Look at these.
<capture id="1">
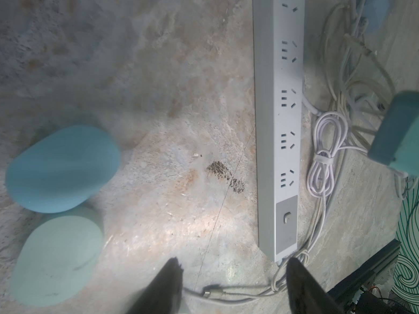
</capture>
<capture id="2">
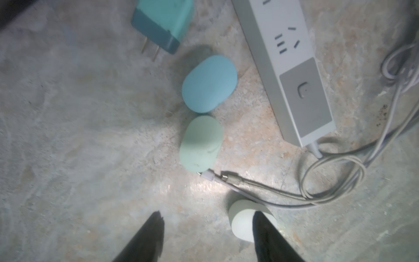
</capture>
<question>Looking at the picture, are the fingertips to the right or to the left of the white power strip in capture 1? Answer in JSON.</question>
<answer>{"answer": "left"}</answer>
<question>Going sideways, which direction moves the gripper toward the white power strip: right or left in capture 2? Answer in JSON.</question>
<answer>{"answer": "right"}</answer>
